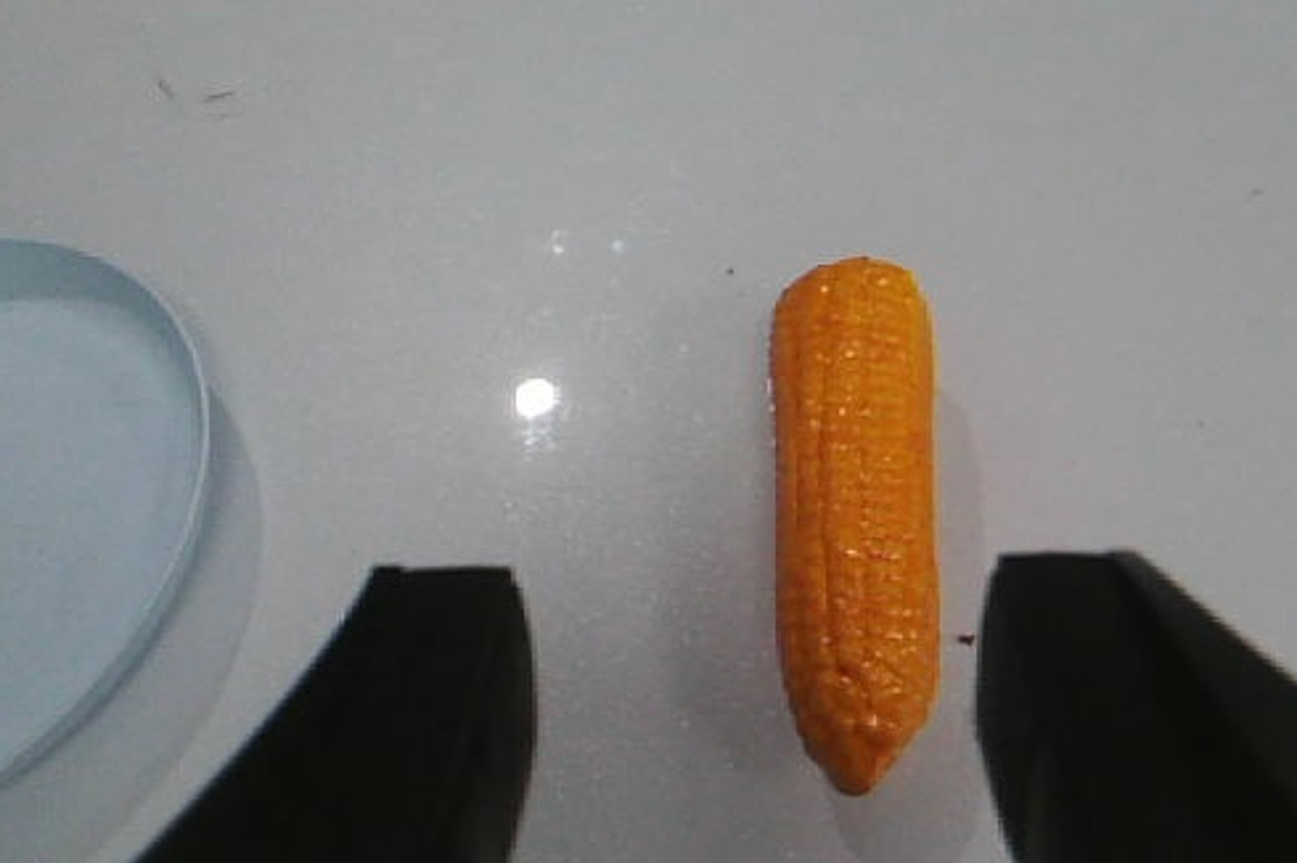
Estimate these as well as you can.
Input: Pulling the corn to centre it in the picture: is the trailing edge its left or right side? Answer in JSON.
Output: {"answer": "right"}
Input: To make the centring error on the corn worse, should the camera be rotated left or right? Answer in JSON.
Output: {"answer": "left"}
